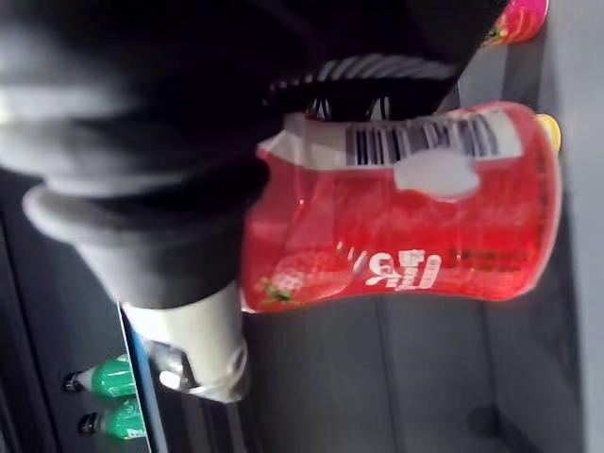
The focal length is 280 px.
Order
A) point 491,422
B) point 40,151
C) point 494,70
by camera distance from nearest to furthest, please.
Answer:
point 40,151
point 494,70
point 491,422

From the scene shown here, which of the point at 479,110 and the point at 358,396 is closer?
the point at 479,110

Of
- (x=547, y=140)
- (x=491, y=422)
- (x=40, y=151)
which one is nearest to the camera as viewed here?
(x=40, y=151)

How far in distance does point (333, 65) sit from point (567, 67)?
34.6 cm

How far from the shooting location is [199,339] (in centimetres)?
7.9

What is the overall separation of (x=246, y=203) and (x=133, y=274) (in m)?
0.031

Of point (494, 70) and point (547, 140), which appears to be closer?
point (547, 140)

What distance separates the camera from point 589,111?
24.9cm

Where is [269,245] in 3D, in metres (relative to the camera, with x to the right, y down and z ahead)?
(-0.007, 0.002, 0.076)

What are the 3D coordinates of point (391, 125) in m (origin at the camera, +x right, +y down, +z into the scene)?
(0.027, -0.031, 0.080)

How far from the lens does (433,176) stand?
0.075 meters

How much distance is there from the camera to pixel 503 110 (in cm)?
7.6

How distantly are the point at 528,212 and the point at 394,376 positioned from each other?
51.6 cm

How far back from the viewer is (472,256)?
0.083 m

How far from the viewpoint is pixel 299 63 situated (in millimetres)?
63

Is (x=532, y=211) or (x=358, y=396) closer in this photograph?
(x=532, y=211)

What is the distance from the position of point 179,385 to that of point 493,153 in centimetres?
10.9

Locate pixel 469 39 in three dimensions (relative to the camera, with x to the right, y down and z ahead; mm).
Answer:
(43, -49, 70)

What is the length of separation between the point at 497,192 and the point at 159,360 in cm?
10.6

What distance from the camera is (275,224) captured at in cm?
7.4

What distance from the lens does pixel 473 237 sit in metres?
0.081

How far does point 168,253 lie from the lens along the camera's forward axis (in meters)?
0.062

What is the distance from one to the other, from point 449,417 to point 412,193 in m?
0.582
